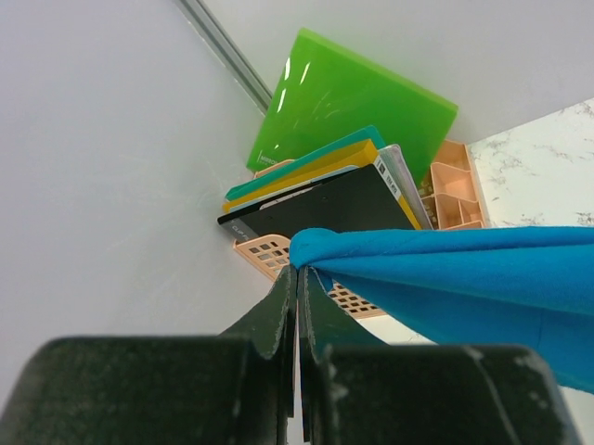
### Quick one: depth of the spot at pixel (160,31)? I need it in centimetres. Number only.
54.7

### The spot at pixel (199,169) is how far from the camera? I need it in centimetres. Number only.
53.7

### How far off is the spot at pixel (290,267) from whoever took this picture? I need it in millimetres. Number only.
135

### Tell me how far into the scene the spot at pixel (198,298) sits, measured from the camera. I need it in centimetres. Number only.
46.4

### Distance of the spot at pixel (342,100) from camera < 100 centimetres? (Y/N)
Y.

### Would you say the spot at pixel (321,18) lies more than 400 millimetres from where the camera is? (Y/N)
Y.

